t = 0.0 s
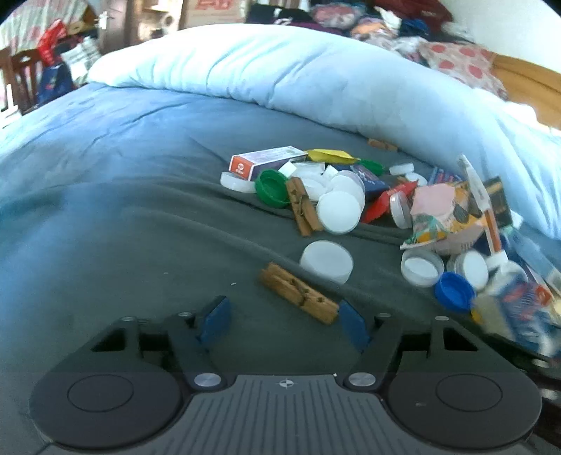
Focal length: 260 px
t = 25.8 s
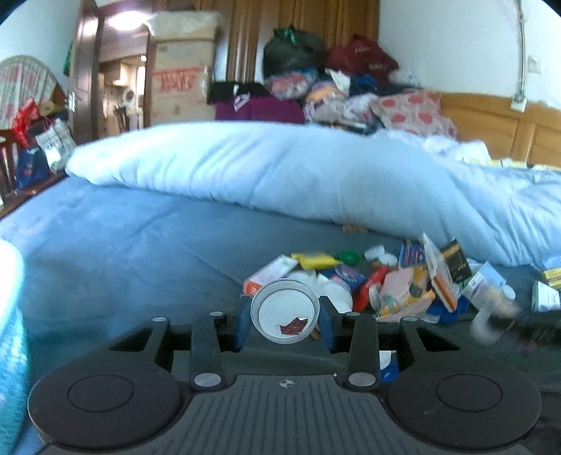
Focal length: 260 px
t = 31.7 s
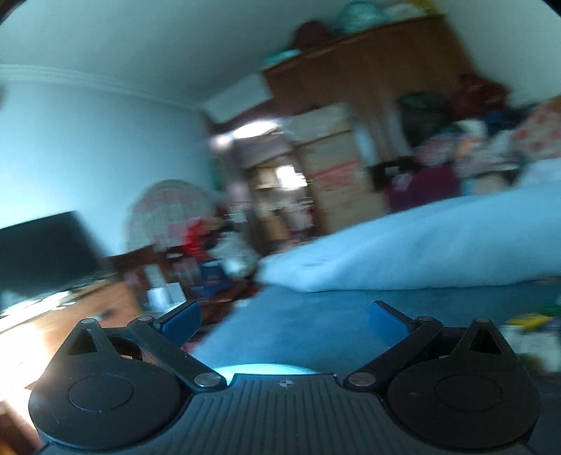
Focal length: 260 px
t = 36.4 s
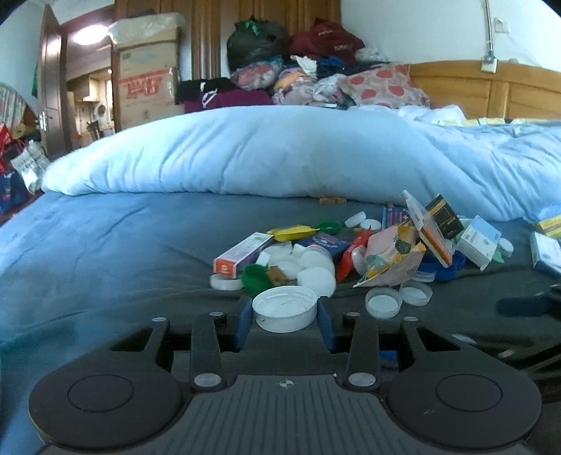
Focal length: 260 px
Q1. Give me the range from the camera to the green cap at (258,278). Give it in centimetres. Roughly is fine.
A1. ~28 cm

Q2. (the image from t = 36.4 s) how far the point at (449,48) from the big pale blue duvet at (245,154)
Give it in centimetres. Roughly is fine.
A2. ~128 cm

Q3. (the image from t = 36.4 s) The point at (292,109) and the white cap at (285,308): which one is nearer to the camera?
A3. the white cap at (285,308)

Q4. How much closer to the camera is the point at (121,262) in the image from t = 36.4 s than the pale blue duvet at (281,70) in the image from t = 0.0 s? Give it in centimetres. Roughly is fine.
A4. 13 cm

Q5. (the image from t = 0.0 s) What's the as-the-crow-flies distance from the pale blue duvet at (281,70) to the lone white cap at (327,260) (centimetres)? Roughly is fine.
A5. ~46 cm

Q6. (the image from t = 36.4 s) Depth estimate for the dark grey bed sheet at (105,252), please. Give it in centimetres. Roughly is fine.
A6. ~36 cm

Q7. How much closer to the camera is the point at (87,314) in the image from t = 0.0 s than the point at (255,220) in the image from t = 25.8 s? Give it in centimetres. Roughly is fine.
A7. 45 cm

